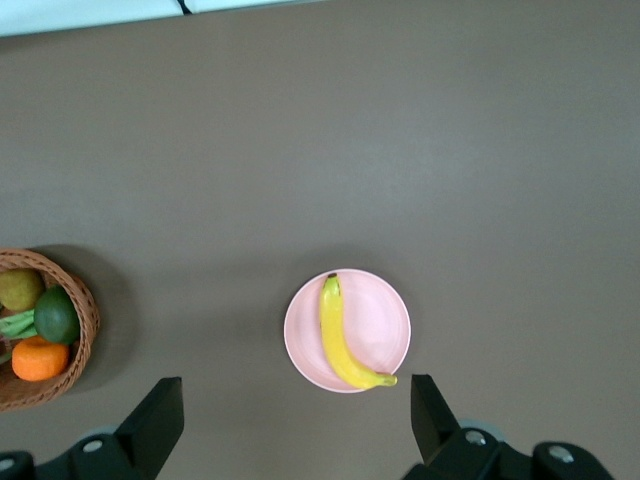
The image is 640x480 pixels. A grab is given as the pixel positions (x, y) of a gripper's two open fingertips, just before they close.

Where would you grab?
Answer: [[315, 332], [350, 330]]

